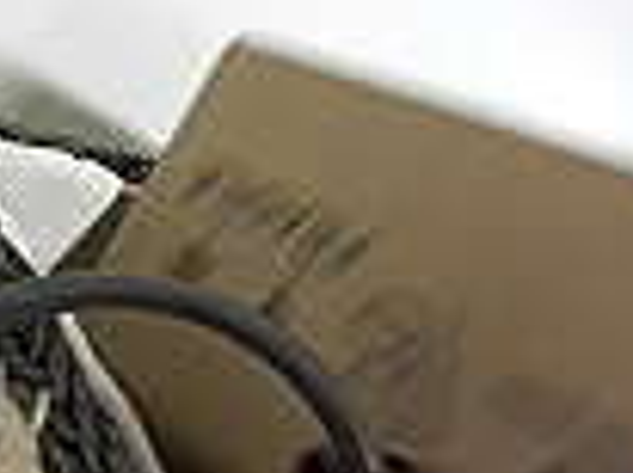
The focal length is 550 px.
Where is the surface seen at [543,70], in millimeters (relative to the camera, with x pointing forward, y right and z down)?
(624, 238, -177)

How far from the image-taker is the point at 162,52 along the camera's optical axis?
364mm

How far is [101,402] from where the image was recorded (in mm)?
131

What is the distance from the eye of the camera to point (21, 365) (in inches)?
4.82

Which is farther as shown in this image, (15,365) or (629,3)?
(629,3)

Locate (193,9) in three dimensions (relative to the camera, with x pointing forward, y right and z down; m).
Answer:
(0.356, -0.081, -0.151)

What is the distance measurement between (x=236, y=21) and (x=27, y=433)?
326 mm

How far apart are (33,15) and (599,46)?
59.2 cm

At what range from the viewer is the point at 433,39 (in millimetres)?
503

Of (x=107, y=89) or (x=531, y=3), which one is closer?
(x=107, y=89)

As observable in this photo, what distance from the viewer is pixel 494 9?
519 mm

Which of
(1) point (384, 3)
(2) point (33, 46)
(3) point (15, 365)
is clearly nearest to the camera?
(3) point (15, 365)

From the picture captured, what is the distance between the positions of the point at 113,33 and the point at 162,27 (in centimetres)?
3.3

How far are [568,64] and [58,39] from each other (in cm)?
54.3

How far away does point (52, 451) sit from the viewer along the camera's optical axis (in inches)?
4.74

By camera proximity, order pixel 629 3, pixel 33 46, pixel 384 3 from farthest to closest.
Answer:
pixel 629 3, pixel 384 3, pixel 33 46

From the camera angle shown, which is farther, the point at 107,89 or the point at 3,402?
the point at 107,89

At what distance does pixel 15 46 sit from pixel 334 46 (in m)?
0.24

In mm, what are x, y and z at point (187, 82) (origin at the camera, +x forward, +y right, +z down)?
(391, -94, -112)

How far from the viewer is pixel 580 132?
0.76 m

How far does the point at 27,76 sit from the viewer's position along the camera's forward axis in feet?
1.06

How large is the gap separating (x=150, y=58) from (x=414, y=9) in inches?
8.98

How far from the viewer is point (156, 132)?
40.6 cm
